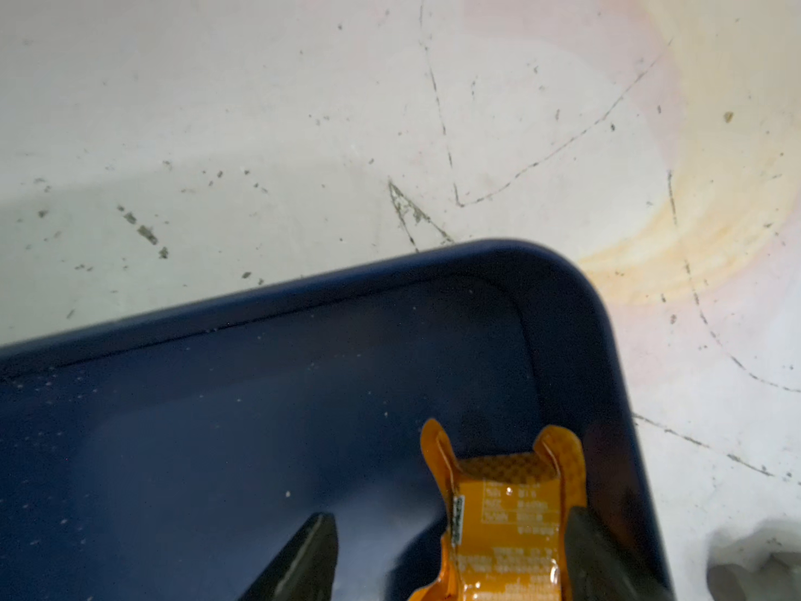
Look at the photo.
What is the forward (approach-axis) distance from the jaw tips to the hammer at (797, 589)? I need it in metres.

0.013 m

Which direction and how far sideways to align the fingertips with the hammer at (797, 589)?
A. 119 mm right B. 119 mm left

A.

